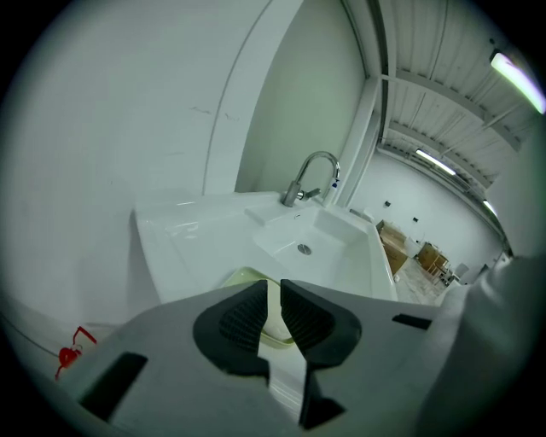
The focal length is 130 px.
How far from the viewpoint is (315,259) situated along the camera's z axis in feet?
1.759

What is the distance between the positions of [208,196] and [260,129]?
391mm

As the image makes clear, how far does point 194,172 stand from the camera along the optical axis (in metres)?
0.269

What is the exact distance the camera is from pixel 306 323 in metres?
0.071

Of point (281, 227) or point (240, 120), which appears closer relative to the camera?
point (240, 120)

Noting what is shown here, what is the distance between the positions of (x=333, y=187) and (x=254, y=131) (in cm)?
62.3

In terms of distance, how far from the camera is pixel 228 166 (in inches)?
12.88

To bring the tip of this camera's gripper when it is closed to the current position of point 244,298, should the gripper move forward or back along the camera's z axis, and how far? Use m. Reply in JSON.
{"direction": "back", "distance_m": 0.033}

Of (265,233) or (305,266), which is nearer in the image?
(265,233)

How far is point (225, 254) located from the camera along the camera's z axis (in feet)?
0.813

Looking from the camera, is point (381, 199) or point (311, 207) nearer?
point (311, 207)

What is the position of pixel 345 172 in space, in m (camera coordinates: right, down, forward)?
(1.009, -0.624, 1.585)

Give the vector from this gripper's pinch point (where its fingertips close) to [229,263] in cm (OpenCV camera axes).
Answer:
(-9.2, 3.4, 12.3)

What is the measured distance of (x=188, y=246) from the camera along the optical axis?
22.7cm

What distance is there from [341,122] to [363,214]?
3.941 m

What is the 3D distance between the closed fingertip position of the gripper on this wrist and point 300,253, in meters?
0.460

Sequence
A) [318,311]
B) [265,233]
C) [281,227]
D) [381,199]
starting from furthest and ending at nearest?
[381,199]
[281,227]
[265,233]
[318,311]

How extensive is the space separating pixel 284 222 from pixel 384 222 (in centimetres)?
288.8

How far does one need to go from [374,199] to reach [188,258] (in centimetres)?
573.3

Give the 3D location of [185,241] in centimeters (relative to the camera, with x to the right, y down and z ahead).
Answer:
(-17.9, 4.9, 23.3)

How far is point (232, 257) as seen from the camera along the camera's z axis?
0.816 feet

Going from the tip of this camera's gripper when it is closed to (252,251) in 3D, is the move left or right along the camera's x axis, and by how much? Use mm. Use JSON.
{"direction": "left", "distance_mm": 53}

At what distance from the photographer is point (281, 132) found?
0.590 meters

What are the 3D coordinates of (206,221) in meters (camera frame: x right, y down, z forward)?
(-0.170, 0.009, 0.312)

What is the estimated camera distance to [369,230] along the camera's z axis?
0.683 metres

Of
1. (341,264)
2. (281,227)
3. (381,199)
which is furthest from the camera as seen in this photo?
(381,199)

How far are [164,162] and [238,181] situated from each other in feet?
1.187
